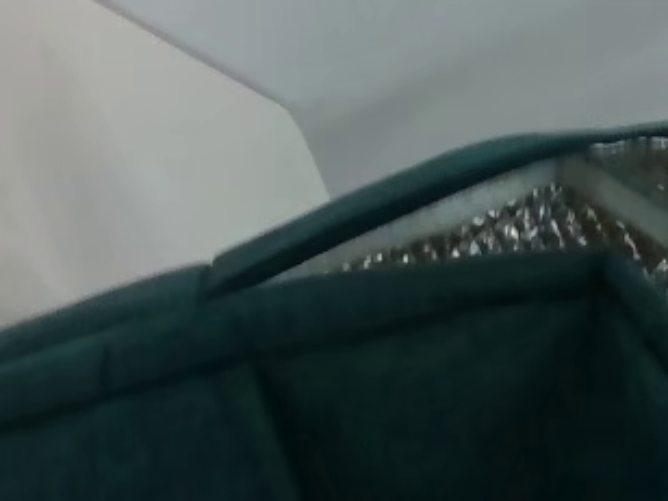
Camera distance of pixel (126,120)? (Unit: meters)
0.606 meters.
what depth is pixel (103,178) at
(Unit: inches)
21.9 inches.
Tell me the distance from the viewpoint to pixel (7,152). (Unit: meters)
0.492 meters.
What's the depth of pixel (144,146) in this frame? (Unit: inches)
24.0 inches.
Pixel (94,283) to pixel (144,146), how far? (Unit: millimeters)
116 millimeters.
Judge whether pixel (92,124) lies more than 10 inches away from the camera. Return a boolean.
True
